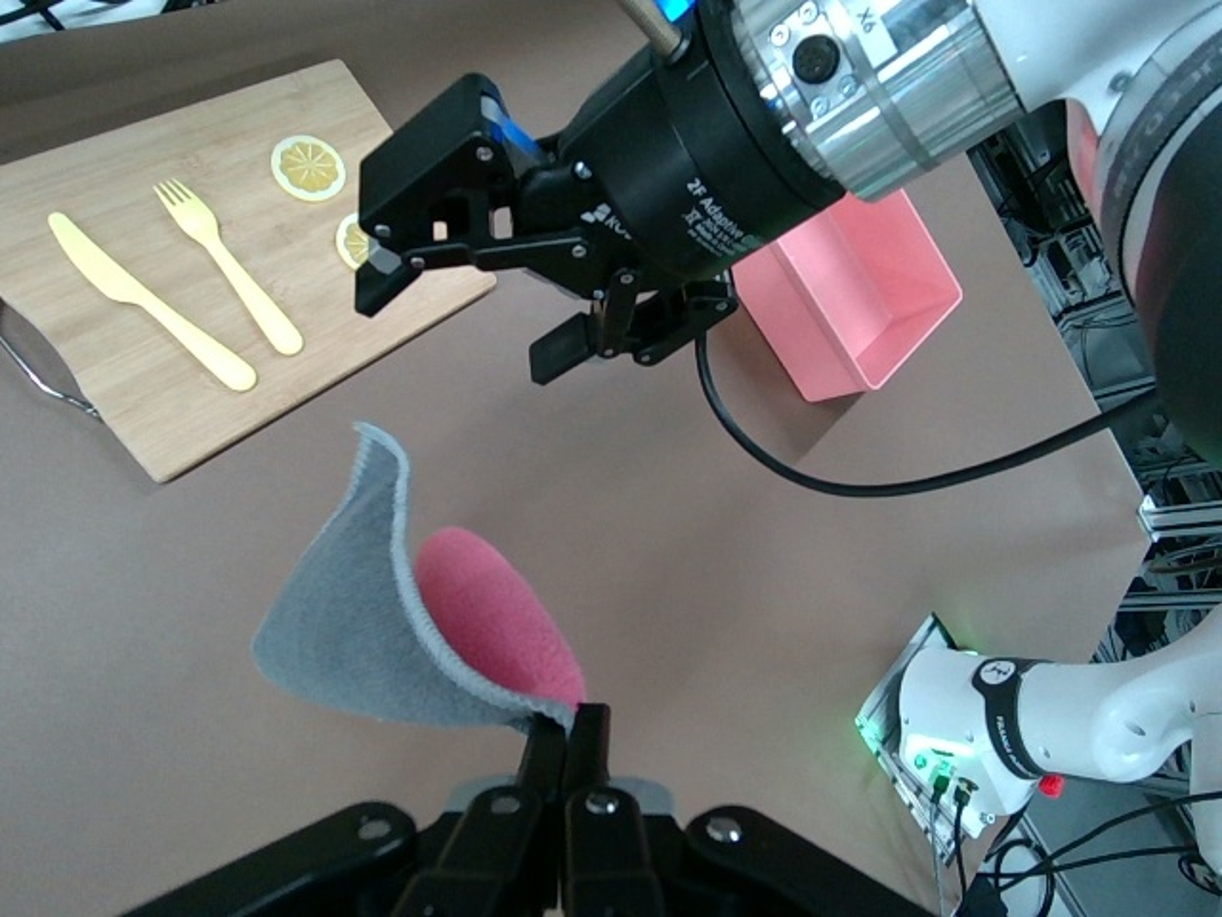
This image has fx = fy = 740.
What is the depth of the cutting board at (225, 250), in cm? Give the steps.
True size ≈ 24.3 cm
Edges: (150, 121), (311, 396)
Size in pixels = √((311 - 150)² + (396 - 121)²) = 319 px
Distance from the camera = focal length · true size / size in pixels = 740 · 24.3 / 319 = 56.4 cm
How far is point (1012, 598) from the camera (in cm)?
102.5
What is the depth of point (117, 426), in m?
0.522
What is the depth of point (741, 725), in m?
0.761
